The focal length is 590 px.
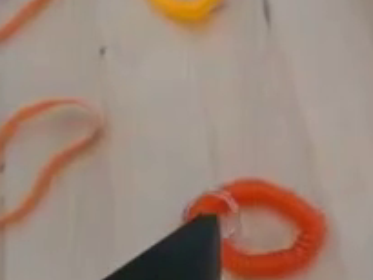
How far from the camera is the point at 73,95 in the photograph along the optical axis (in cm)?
30.5

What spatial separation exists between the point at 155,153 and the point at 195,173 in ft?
0.073

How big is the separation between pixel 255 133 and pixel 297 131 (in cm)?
2.0

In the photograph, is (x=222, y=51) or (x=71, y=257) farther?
(x=222, y=51)

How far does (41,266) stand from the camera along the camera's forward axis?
0.264m

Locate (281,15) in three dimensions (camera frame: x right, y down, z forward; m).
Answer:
(0.050, -0.066, 0.311)

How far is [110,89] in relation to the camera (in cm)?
30.3

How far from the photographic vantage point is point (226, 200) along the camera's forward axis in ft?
0.851

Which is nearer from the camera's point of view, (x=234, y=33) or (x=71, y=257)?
(x=71, y=257)

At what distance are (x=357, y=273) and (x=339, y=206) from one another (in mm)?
31

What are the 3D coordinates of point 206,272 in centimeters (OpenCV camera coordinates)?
(0.3, 1.9, 8.7)

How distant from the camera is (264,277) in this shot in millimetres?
244

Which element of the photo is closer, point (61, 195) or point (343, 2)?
point (61, 195)

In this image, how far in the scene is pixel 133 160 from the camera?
0.282 metres

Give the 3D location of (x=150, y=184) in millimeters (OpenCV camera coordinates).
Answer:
(-15, 20, 275)

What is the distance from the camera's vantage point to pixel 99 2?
33.2 cm

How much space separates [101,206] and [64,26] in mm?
108

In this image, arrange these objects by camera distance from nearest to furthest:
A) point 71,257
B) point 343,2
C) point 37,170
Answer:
1. point 71,257
2. point 37,170
3. point 343,2

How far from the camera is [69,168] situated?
28.5 centimetres

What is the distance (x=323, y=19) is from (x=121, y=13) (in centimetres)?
10.8

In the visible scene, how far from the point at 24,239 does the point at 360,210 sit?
0.147 metres

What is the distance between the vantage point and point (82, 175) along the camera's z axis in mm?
282

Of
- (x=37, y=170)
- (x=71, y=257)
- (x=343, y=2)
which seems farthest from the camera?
(x=343, y=2)
